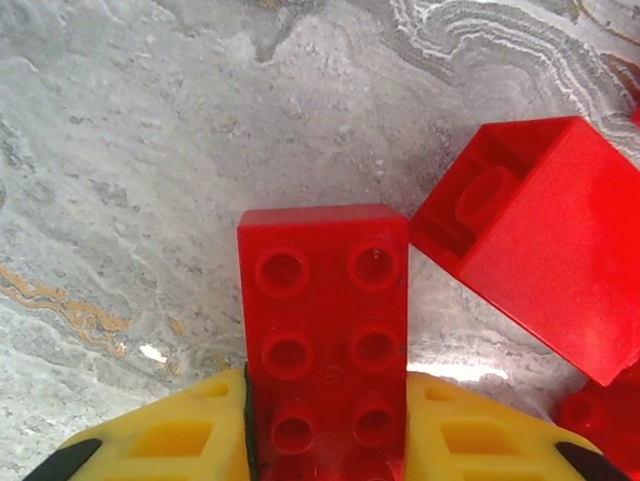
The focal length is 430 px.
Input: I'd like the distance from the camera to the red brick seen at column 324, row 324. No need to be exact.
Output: about 3in
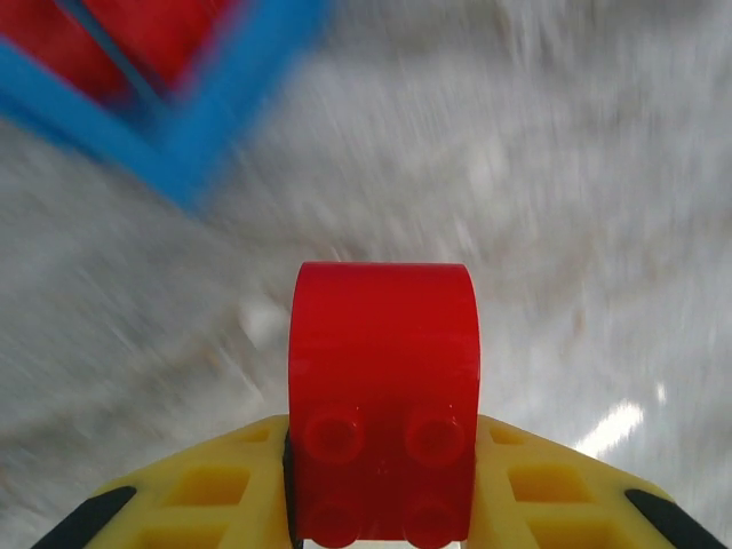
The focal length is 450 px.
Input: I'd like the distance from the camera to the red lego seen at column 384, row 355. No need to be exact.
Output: about 3in
